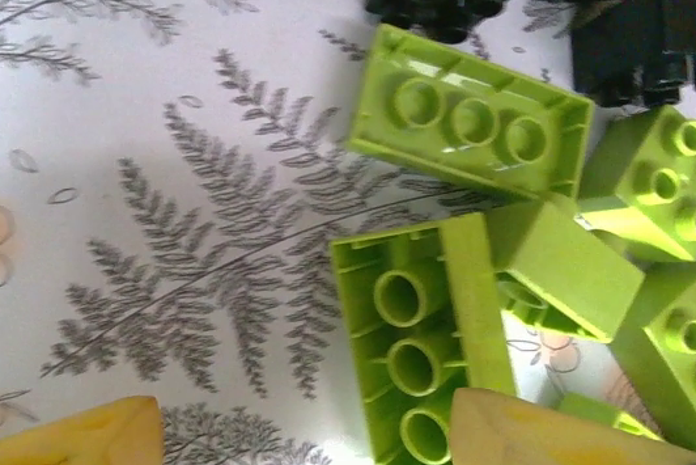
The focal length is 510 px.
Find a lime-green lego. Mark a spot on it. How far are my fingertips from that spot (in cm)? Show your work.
Where the fingertips would meet: at (306, 418), depth ≈ 9.4 cm
Lime-green lego: at (417, 295), depth ≈ 12.2 cm
Forward = object depth − fingertip depth = 12.2 − 9.4 = 2.8 cm
Right of the fingertips ≈ 2.7 cm
Down from the fingertips ≈ -1.9 cm
Total distance = √(forward² + right² + down²) = √(2.8² + 2.7² + (-1.9)²) = 4.3 cm
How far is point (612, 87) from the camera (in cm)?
14.5
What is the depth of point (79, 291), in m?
0.123
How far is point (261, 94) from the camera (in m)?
0.134
